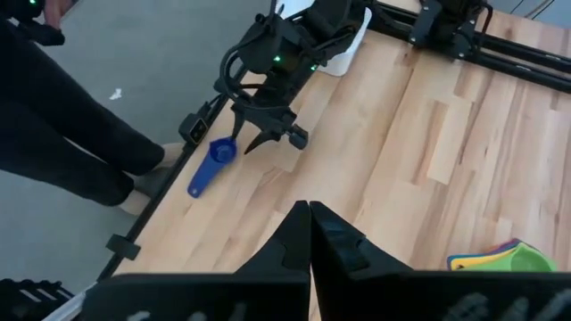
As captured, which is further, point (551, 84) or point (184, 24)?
point (184, 24)

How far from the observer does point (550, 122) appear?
22.81 inches

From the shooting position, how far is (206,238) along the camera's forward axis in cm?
51.4

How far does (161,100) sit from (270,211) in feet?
4.450

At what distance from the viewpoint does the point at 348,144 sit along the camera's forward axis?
1.887ft

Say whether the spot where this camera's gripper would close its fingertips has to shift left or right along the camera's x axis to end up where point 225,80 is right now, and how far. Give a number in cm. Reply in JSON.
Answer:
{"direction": "left", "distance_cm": 10.0}

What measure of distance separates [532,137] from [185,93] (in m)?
1.535

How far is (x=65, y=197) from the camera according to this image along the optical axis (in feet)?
4.690

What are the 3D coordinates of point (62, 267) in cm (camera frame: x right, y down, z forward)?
(-100.2, 47.6, 130.6)

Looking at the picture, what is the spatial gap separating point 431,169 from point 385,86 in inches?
8.04

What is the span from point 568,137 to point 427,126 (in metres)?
0.270

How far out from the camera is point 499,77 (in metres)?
0.624

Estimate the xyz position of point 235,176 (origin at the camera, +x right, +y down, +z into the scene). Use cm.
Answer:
(-9.0, 2.8, 55.7)

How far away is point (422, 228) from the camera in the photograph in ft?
1.667

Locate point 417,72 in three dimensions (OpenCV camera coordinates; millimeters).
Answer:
(298, -199, 636)

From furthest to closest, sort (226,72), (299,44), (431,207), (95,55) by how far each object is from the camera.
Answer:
(95,55), (431,207), (226,72), (299,44)

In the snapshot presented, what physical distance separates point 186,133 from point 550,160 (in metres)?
0.693

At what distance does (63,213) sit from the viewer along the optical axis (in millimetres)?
1402

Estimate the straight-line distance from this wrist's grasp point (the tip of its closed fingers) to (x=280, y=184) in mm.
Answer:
440

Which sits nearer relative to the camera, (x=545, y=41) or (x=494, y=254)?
(x=494, y=254)

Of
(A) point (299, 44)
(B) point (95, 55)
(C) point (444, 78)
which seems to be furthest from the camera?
(B) point (95, 55)

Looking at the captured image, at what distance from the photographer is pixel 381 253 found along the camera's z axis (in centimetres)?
6.6

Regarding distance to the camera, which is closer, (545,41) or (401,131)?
(401,131)

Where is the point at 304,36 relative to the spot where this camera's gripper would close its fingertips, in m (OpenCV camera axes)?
(0.020, -0.198, 0.299)

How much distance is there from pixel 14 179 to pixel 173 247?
153.2 cm

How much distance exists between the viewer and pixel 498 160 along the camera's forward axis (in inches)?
21.72

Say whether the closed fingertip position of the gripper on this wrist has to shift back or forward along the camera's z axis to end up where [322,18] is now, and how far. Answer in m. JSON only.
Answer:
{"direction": "forward", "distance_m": 0.299}
